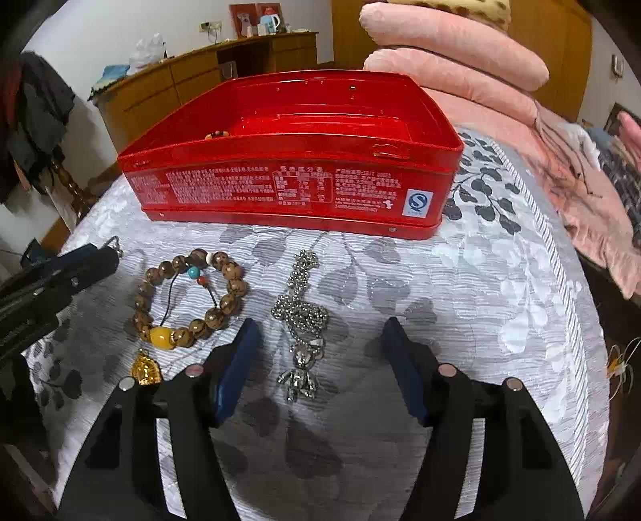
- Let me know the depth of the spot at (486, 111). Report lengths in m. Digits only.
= 0.519
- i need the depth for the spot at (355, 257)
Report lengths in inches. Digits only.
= 5.8
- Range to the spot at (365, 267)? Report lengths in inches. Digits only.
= 5.6
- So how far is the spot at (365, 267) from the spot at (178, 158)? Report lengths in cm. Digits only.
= 13.5
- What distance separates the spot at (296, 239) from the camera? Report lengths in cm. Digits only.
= 15.7
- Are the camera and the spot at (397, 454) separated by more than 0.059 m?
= Yes.
